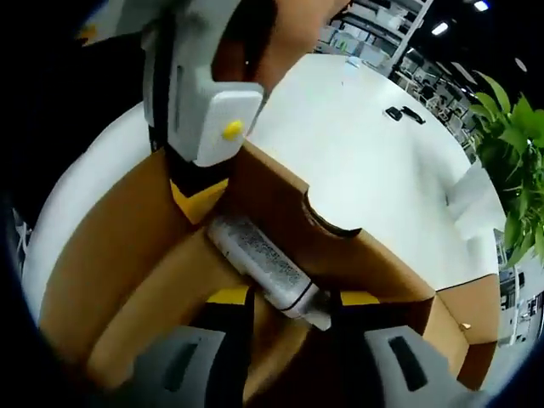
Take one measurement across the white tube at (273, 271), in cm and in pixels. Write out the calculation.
True size ≈ 2.8 cm
Endpoints: (259, 286), (288, 256)
Size in pixels = √((288 - 259)² + (286 - 256)²) = 42 px
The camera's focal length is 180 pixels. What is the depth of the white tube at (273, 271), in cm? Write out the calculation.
Distance = focal length × true size / size in pixels = 180 × 2.8 / 42 = 12.0 cm
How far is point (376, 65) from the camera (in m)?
1.33
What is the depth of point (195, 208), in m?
0.10
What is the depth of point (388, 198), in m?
0.22
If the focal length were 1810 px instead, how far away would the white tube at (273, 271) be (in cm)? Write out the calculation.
Distance = focal length × true size / size in pixels = 1810 × 2.8 / 42 = 120.7 cm
